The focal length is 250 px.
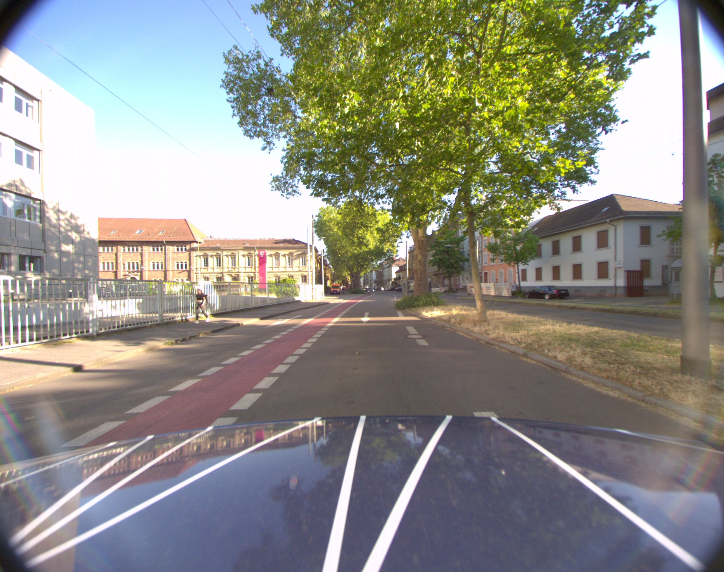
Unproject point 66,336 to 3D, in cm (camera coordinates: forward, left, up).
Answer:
(892, 1044, -166)

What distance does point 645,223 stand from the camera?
81.7 ft

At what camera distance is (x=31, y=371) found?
18.1 ft

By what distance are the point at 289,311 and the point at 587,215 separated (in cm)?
3511

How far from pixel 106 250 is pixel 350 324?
64.3 metres

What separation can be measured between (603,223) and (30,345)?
132 ft

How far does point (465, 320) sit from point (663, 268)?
3051 centimetres

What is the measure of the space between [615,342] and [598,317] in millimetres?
8340

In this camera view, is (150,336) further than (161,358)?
Yes

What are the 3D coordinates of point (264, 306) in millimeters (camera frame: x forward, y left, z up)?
(20126, 7791, -1414)

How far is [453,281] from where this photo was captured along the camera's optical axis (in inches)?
2428

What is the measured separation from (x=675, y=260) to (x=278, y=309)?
125 ft

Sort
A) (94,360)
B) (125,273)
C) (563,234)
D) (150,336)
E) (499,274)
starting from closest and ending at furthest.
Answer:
(94,360) → (150,336) → (563,234) → (499,274) → (125,273)

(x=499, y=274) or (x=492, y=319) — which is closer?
(x=492, y=319)

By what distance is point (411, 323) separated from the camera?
35.7 feet

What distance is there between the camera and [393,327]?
1012 cm

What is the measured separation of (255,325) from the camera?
1260cm

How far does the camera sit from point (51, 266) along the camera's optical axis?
24.2m

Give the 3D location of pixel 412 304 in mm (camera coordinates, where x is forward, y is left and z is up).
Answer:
(16173, -3160, -1021)

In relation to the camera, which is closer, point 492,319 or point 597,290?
point 492,319

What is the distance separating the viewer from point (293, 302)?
25.8 m

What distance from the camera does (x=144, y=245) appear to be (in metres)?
50.9

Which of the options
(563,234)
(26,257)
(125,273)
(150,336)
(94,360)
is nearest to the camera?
(94,360)
